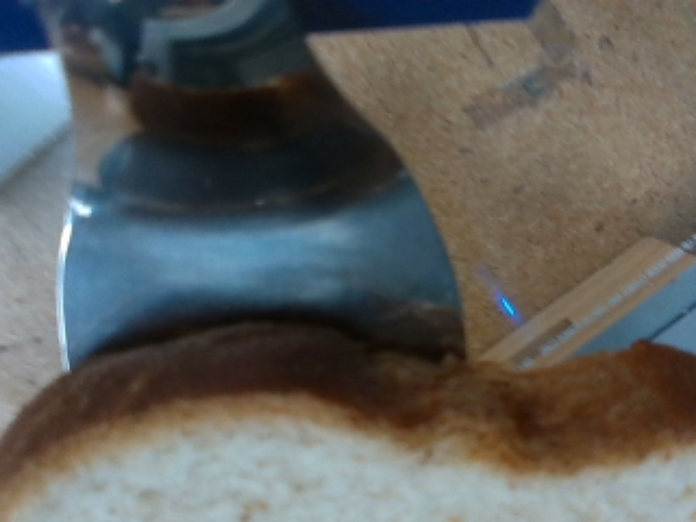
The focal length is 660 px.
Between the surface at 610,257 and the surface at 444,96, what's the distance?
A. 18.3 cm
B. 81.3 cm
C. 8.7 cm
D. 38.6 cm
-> C.
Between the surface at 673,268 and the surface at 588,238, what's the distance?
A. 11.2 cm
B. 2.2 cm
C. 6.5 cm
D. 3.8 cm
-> C.
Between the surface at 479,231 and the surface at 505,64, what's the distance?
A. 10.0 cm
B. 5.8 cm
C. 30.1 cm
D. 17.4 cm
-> B.
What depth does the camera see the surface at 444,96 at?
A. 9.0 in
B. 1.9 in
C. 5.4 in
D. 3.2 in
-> A.
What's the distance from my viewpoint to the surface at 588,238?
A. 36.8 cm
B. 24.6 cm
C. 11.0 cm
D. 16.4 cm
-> B.
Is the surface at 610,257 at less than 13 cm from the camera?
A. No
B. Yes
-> A.
